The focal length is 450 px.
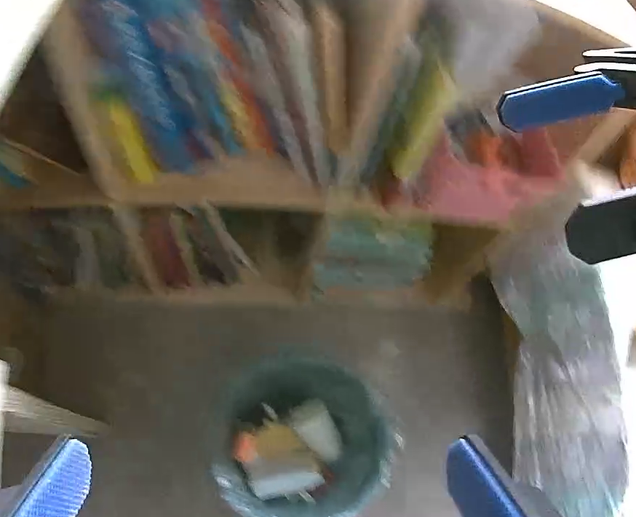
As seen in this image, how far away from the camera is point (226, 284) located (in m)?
0.895

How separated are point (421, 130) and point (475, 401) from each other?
634 millimetres

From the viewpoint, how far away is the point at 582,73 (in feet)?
0.528

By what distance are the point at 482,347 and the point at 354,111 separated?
67.9 cm

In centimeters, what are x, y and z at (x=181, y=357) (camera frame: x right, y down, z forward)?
(-26.1, 18.6, 81.8)

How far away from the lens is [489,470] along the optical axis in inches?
3.42

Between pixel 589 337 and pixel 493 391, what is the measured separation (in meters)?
0.359

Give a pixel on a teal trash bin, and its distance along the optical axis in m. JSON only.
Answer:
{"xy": [372, 451], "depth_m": 0.608}

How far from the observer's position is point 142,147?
0.501m

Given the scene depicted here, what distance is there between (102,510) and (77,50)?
750 millimetres

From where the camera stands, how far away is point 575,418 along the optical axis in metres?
0.581

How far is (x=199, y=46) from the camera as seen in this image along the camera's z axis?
424mm

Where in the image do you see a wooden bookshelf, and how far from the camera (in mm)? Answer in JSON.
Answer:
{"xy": [236, 178], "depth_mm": 576}

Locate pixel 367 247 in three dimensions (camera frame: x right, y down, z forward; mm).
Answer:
(82, -19, 749)

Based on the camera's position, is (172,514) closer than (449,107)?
No

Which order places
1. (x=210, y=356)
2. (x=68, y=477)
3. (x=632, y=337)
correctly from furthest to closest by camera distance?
(x=210, y=356)
(x=632, y=337)
(x=68, y=477)

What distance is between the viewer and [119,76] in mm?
405

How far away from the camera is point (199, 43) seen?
0.420 metres

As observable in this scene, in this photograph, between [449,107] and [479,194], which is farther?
[479,194]
